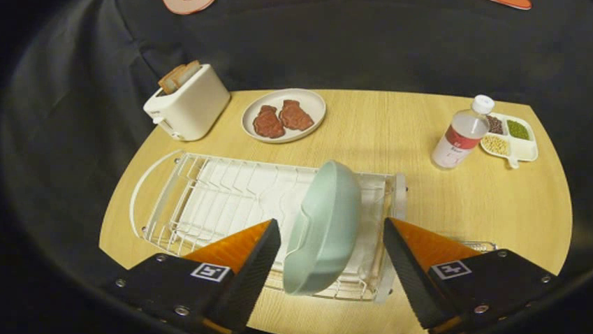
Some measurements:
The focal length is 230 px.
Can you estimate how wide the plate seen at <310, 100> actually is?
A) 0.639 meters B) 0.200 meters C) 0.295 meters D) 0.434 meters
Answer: B
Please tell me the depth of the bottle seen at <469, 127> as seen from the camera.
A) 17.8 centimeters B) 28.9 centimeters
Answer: B
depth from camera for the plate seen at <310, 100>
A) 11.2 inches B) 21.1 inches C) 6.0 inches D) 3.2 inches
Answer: B
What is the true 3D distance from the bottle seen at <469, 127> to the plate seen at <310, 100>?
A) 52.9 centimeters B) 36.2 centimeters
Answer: B
